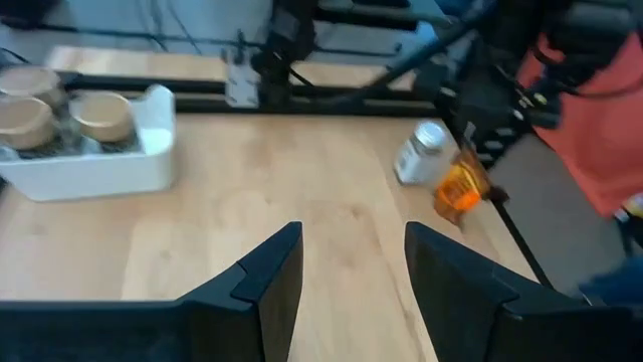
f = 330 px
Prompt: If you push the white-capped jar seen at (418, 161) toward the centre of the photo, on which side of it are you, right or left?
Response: Right.

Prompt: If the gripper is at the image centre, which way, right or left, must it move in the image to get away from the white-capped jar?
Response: Left.

